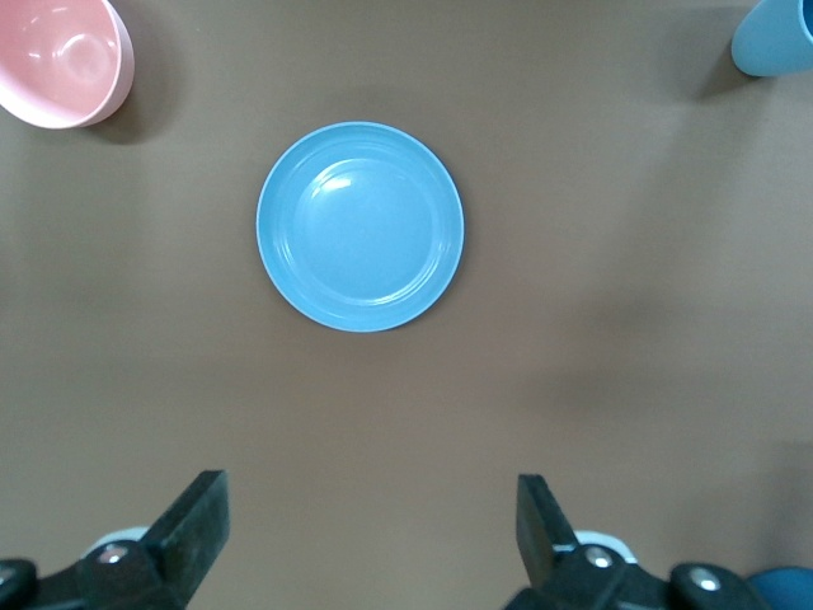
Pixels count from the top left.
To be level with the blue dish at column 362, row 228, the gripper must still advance 13 inches.
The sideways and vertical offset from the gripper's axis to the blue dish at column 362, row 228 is 1 inch to the left and 4 inches up.
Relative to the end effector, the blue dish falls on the left.
